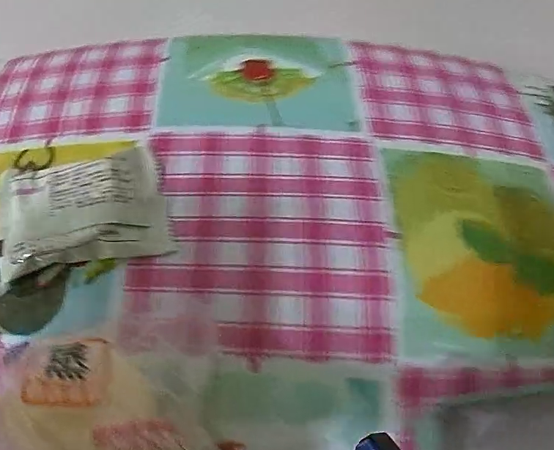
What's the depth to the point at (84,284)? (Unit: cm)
19 cm

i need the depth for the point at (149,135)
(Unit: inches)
9 in

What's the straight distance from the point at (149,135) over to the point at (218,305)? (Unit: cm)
11 cm

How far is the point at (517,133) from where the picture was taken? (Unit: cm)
26 cm

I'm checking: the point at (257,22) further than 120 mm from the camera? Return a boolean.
true

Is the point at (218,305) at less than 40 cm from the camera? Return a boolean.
true

